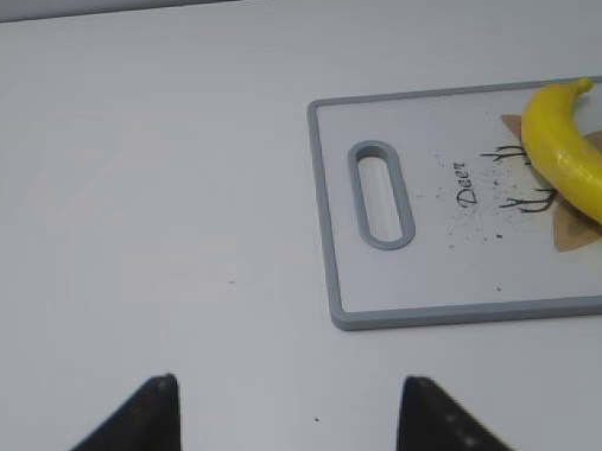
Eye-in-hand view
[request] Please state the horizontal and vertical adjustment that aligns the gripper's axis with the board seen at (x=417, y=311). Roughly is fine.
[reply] right 9 cm and down 9 cm
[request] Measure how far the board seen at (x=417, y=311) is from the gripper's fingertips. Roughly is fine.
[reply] 28 cm
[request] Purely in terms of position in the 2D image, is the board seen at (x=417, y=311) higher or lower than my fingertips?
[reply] higher
